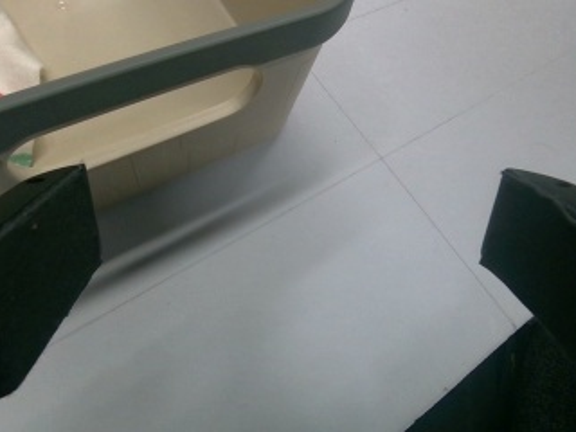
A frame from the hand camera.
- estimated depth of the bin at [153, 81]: 0.109 m.
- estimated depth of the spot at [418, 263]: 0.197 m.
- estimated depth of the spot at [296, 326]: 0.172 m.
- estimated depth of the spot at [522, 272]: 0.080 m.
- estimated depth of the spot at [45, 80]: 0.191 m.
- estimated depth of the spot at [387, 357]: 0.175 m.
